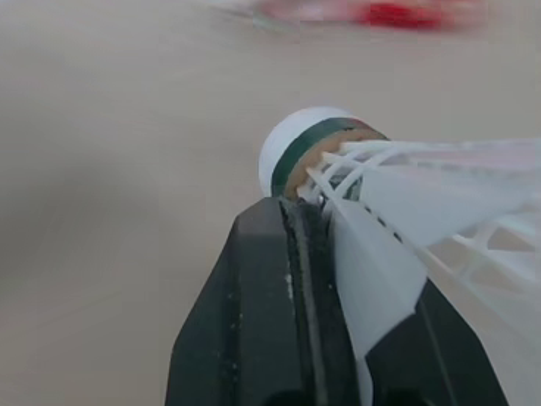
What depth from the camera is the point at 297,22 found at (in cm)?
39.4

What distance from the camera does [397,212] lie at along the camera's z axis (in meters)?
0.089

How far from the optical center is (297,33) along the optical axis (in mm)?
381

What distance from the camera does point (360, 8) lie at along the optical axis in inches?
14.83

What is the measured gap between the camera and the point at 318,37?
36.7cm

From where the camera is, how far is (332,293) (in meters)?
0.070

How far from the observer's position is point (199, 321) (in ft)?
0.226

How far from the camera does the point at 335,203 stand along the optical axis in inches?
3.42

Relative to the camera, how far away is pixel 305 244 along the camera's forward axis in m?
0.076
